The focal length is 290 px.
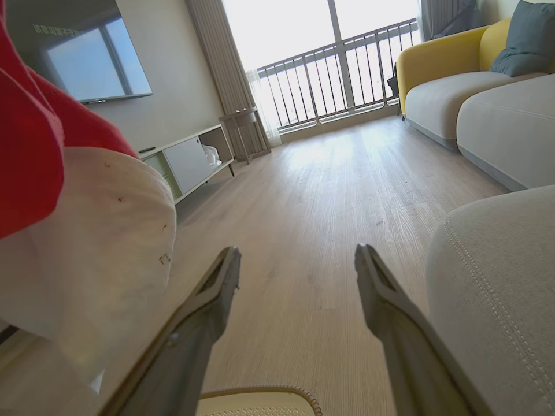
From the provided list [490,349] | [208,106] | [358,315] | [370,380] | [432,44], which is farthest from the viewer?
[208,106]

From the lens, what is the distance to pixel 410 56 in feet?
7.550

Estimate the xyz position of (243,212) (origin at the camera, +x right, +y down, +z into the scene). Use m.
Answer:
(-0.208, 0.031, 1.749)

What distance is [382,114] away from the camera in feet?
10.553

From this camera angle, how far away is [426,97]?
71.18 inches

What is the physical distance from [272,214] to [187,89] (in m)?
1.942

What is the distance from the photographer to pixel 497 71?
5.003ft

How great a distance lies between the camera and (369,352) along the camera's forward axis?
647 mm

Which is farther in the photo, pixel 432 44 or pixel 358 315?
pixel 432 44

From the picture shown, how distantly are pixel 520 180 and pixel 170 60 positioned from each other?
2.849 meters

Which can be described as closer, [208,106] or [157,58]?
[157,58]

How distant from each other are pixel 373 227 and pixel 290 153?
1862 mm

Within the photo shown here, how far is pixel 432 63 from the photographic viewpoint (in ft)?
7.304

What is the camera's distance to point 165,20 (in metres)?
2.751

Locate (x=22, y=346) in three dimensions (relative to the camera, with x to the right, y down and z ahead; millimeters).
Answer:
(-1012, 552, 1152)

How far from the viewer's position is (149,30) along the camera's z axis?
249.5 centimetres

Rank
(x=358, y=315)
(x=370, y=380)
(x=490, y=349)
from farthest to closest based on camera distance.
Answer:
(x=358, y=315) > (x=370, y=380) > (x=490, y=349)

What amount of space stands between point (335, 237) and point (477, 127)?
76.0 cm

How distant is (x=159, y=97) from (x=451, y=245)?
2.581 m

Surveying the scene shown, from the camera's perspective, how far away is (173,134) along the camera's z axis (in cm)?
254.1

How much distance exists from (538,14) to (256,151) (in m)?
2.571

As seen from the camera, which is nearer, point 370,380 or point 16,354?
point 370,380

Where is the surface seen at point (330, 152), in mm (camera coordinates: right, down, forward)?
(464, -483, 2462)
